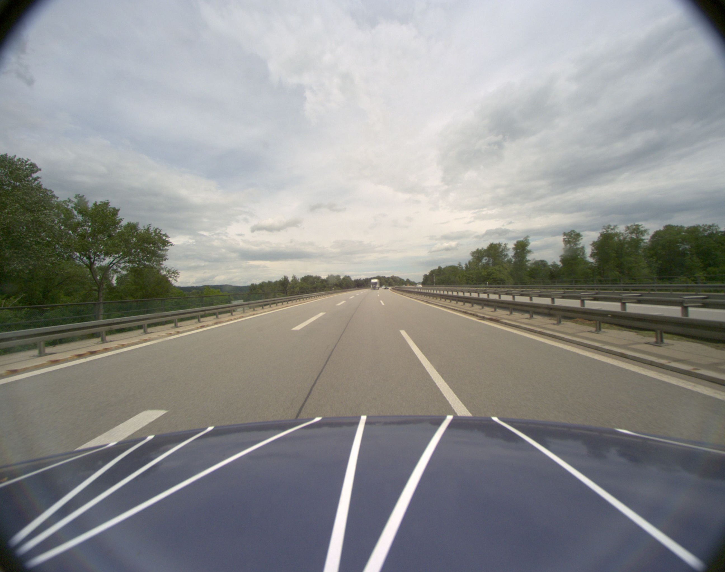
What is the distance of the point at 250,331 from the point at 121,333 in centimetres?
357

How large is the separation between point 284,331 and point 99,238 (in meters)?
52.4

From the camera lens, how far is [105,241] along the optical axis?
40.6 m

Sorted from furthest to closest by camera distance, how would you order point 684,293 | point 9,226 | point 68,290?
point 68,290 → point 9,226 → point 684,293

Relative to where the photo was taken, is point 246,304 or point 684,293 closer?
point 246,304

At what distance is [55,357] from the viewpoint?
6.16 m

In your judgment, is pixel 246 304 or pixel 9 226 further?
pixel 9 226

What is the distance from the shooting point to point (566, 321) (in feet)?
22.8

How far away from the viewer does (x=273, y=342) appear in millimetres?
7656

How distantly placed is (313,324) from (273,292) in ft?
40.4

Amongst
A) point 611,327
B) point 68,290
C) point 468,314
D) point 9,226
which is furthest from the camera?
point 68,290

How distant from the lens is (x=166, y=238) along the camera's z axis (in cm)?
4873

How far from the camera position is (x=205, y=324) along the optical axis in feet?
37.0

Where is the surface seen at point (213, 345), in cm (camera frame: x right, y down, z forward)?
(-439, 164, 744)

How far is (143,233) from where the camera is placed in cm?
4582

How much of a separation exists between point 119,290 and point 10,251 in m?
21.1

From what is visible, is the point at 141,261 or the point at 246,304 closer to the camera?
the point at 246,304

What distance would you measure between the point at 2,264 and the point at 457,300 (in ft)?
159

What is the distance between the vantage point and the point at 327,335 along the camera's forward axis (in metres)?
8.57

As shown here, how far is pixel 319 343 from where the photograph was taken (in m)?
7.52

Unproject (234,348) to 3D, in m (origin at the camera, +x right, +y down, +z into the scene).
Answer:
(-3.58, 1.65, 7.03)

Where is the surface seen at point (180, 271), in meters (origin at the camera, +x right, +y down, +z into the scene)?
(-42.34, -3.99, 58.75)

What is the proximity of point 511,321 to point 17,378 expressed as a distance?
1321 centimetres
